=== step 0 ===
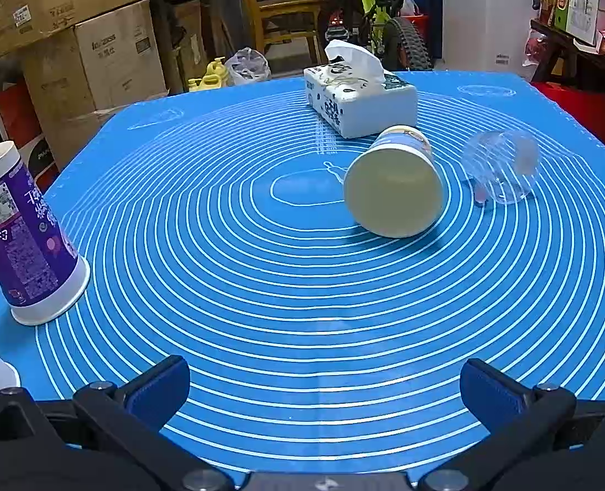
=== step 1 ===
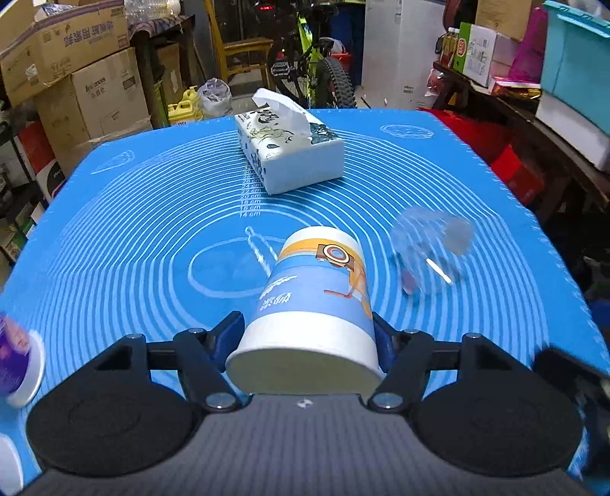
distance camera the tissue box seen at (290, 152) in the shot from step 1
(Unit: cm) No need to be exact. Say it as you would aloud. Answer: twenty-six centimetres
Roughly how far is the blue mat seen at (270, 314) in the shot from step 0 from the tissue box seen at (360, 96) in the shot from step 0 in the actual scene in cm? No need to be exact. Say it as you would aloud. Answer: twenty-five centimetres
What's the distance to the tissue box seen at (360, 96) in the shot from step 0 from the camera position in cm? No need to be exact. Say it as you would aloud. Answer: forty centimetres
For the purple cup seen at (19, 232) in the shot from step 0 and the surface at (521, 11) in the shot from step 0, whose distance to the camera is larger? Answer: the surface at (521, 11) in the shot from step 0
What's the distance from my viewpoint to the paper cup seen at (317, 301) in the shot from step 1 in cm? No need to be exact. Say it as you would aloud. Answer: eleven centimetres
